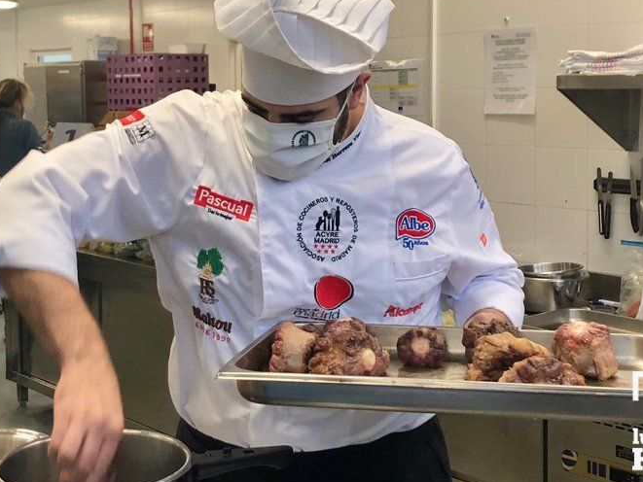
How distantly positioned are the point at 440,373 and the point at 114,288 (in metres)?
2.75

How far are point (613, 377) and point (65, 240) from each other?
2.84 ft

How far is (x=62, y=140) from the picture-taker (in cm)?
552

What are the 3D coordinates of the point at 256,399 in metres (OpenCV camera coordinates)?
(-0.09, 0.22, 1.29)

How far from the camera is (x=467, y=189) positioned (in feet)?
5.51

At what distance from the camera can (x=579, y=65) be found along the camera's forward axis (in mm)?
2969

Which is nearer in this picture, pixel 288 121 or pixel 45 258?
pixel 45 258

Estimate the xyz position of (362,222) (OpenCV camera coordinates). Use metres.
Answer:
(0.07, -0.03, 1.58)

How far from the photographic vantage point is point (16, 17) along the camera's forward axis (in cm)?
1021

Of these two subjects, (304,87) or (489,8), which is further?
(489,8)

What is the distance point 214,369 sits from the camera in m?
1.52

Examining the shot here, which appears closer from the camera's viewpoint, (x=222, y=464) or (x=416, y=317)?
(x=222, y=464)

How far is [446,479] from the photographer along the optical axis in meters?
1.62

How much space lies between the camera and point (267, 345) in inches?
55.8

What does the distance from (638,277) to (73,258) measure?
2.18m

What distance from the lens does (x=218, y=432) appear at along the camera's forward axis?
153 cm

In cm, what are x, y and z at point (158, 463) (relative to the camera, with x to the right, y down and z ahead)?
(-18, 24, 102)

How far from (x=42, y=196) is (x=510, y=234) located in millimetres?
2585

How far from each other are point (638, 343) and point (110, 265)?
2825 mm

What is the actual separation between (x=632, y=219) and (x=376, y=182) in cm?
187

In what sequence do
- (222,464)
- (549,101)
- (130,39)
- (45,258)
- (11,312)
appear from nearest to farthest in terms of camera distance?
(222,464)
(45,258)
(549,101)
(11,312)
(130,39)

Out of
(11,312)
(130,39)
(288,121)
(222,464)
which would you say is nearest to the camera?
(222,464)

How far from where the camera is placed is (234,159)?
1.55m
